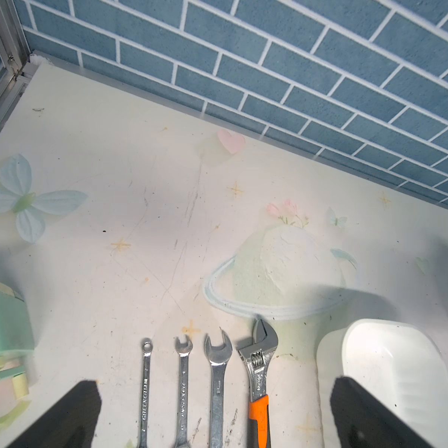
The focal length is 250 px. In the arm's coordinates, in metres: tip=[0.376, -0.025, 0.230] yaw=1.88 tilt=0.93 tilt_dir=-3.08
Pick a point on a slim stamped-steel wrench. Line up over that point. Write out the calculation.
Slim stamped-steel wrench: at (146, 341)
Where the gripper would land: (154, 365)
Gap right in the image ≈ -0.011 m
Gap up in the image ≈ 0.025 m
Image right, in the arm's axes = (cos(yaw), sin(yaw)) = (cos(1.88), sin(1.88)) = (-0.304, 0.953)
Image up, in the arm's axes = (-sin(yaw), cos(yaw)) = (-0.953, -0.304)
Move = gap right · image right + gap up · image up = -0.011 · (-0.304, 0.953) + 0.025 · (-0.953, -0.304) = (-0.020, -0.018) m
New position = tip + move = (0.376, -0.025) + (-0.020, -0.018) = (0.356, -0.043) m
Length of the move = √((-0.020)² + (-0.018)²) = 0.027 m
Lined up already (within 0.02 m)? 0.027 ≥ 0.02, so no
